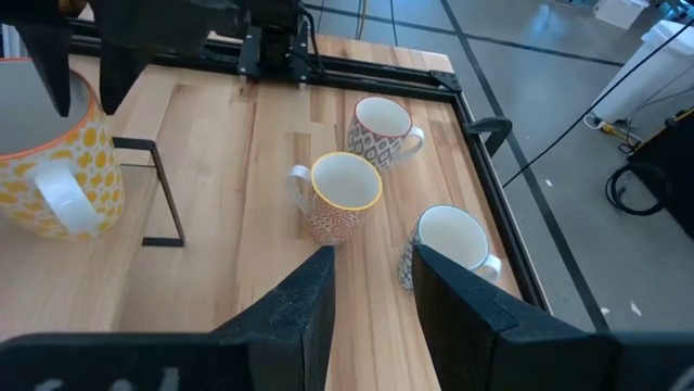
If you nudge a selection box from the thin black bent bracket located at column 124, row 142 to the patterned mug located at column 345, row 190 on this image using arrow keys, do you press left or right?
right
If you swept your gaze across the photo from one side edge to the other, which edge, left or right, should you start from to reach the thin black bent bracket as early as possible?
left
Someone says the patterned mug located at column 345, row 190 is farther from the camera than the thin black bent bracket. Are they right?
yes
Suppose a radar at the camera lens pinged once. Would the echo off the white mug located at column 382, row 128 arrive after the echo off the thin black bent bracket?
yes
